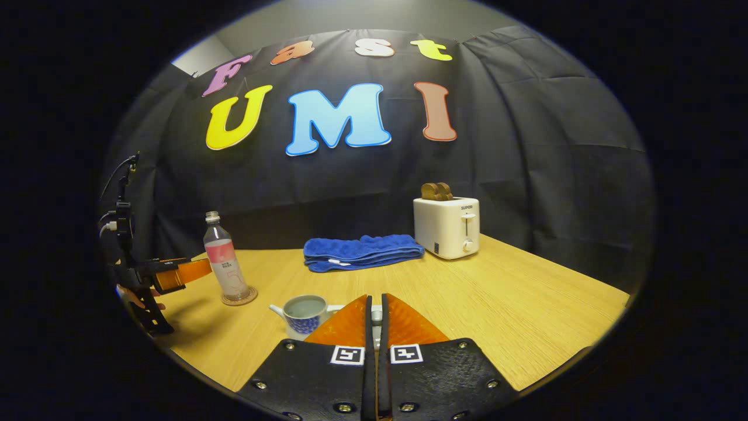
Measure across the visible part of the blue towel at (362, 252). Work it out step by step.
True size ≈ 33.0 cm
Edges: (304, 256), (424, 248)
Size in pixels = sqrt((424 - 304)^2 + (256 - 248)^2) = 120 px
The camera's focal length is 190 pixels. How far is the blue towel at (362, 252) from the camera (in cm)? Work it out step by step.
Distance = focal length * true size / size in pixels = 190 * 33.0 / 120 = 52.2 cm
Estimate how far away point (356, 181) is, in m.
0.63
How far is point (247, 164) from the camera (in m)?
0.57
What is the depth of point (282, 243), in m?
0.64
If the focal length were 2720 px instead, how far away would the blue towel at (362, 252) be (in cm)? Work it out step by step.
Distance = focal length * true size / size in pixels = 2720 * 33.0 / 120 = 748.0 cm
